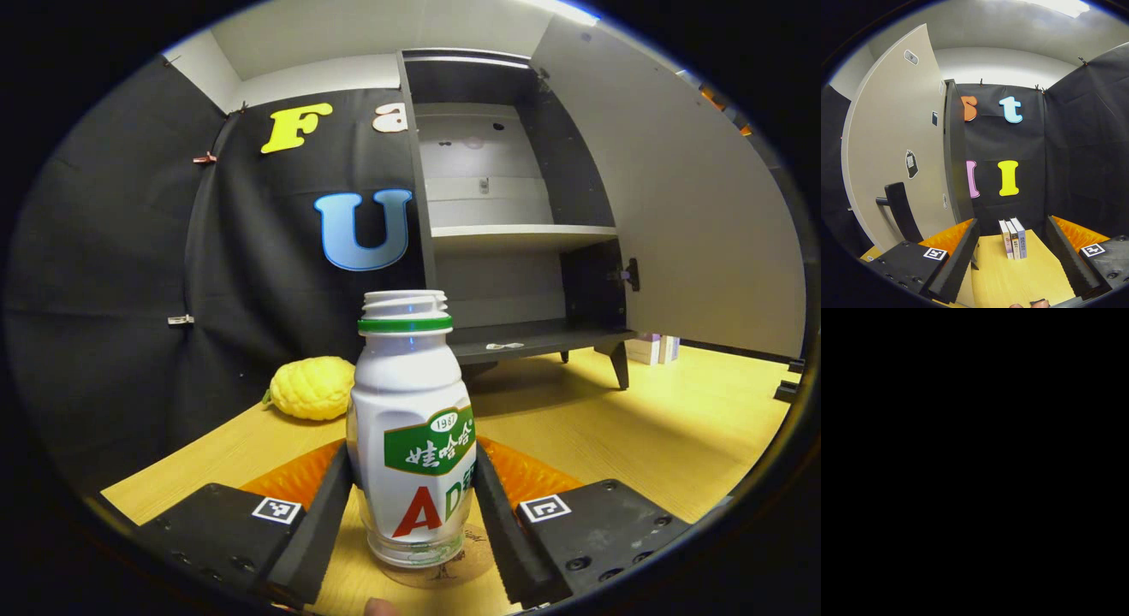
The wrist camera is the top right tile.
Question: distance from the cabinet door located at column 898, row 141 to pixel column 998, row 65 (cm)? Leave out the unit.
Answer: 140.3

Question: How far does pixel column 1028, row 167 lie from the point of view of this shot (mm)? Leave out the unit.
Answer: 1012

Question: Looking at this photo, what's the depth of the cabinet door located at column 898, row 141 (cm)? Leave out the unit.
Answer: 17.2

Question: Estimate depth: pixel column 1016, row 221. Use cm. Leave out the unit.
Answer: 59.6

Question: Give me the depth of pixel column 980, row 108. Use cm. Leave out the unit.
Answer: 102.2

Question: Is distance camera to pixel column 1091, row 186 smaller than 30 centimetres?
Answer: no

